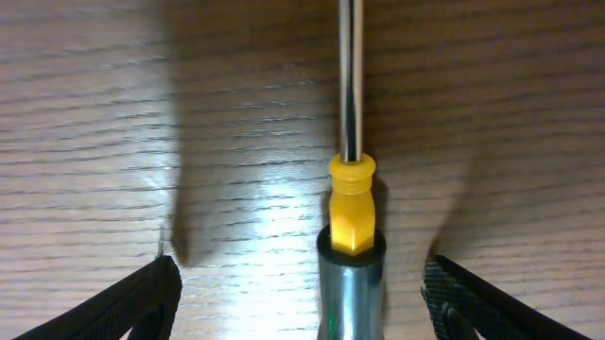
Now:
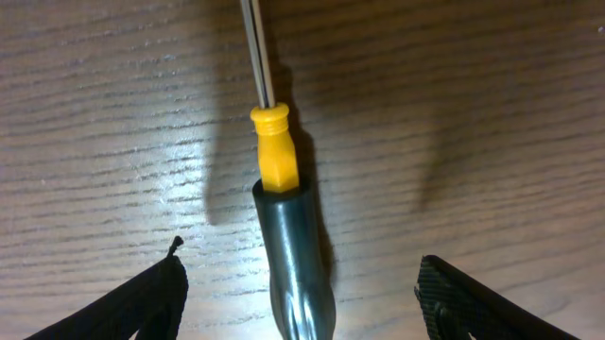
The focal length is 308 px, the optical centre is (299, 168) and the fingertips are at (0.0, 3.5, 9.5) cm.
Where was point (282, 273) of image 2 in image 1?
[337, 333]
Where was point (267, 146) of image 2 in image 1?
[345, 207]
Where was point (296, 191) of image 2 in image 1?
[370, 254]
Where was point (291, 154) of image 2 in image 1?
[371, 215]
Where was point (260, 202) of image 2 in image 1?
[324, 259]
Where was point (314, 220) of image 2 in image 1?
[380, 280]
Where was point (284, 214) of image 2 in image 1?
[352, 279]
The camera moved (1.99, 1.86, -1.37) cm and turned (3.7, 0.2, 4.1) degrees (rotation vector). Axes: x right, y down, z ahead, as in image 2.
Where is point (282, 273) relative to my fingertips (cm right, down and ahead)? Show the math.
In image 1: (337, 333)
Lens distortion: small
Corrected for the turn = (337, 333) rotated by (-3.7, -0.2, -4.1) degrees = (350, 356)
Disparity in y = 356 - 273 = 83 px
Pixels from centre = 356 - 168 = 188 px
Depth = (focal length × move down - pixels from centre × move ahead) / disparity = (308 × 1.86 - 188 × (-1.37)) / 83 = (572.88 - (-257.56)) / 83 = 830.44 / 83 = 10.0 cm
Right of the camera = (x - centre x) × depth / focal length = (282 - 299) × 10.0 / 308 = -0.6 cm
Down from the camera = (y - centre y) × depth / focal length = (273 - 168) × 10.0 / 308 = 3.4 cm
From the fingertips = (right, down, depth) - fingertips = (-0.6, 3.4, 10.0) - (0.0, 3.5, 9.5) = (-0.6, -0.1, 0.5) cm
Is that point where the fingertips would close? yes
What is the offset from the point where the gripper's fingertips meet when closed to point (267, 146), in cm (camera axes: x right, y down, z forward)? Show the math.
In image 1: (345, 207)
Lens distortion: small
Corrected for the turn = (345, 207) rotated by (-3.7, -0.2, -4.1) degrees = (348, 224)
Disparity in x = 348 - 267 = 81 px
Pixels from centre = 348 - 299 = 49 px
Depth = (focal length × move right - pixels from centre × move ahead) / disparity = (308 × 1.99 - 49 × (-1.37)) / 81 = (612.92 - (-67.13)) / 81 = 680.05 / 81 = 8.4 cm
Right of the camera = (x - centre x) × depth / focal length = (267 - 299) × 8.4 / 308 = -0.9 cm
Down from the camera = (y - centre y) × depth / focal length = (146 - 168) × 8.4 / 308 = -0.6 cm
From the fingertips = (right, down, depth) - fingertips = (-0.9, -0.6, 8.4) - (0.0, 3.5, 9.5) = (-0.9, -4.1, -1.1) cm
Is that point where the fingertips would close? no
